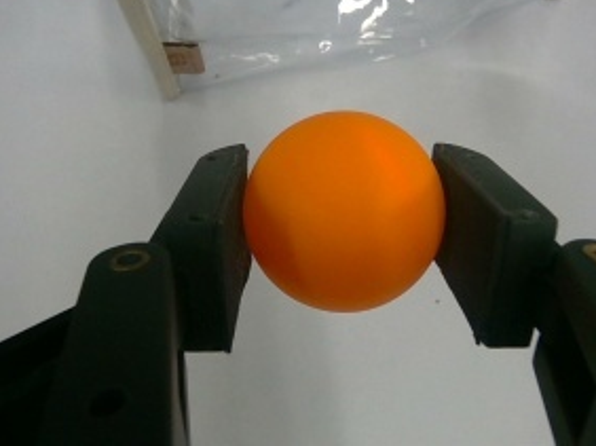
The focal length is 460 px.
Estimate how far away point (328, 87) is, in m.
0.280
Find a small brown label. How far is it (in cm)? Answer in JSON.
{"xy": [182, 51], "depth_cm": 23.1}
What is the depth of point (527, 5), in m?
0.279
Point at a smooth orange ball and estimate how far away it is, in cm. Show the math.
Pixel: (343, 201)
Edge pixels: (343, 113), (343, 309)
Size in the image = 309 − 113 = 196 px
Actual size ≈ 4.1 cm
Distance from the camera = focal length × actual size ÷ size in the image = 460 × 4.1 ÷ 196 = 9.6 cm
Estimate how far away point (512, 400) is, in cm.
26.6
